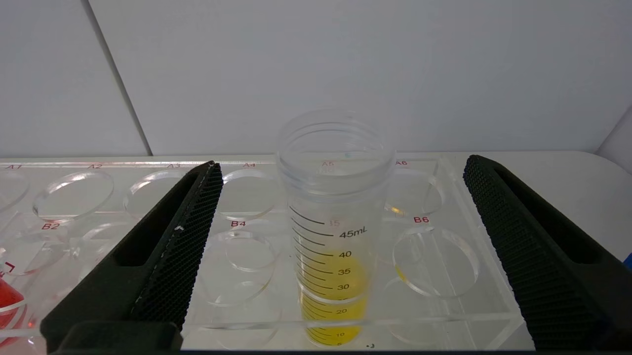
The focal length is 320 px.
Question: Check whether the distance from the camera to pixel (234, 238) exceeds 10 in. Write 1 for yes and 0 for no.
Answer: 0

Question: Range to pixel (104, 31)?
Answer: 8.1 in.

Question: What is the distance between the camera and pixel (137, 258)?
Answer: 3.3 in.

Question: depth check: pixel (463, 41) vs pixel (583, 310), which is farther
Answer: Pixel (463, 41).

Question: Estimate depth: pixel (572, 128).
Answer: 10.7 in.

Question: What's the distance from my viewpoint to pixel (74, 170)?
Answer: 9.8 in.

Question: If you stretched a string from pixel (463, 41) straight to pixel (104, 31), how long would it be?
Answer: 9.4 in.

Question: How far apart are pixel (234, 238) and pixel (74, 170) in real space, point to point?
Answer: 6.0 in.

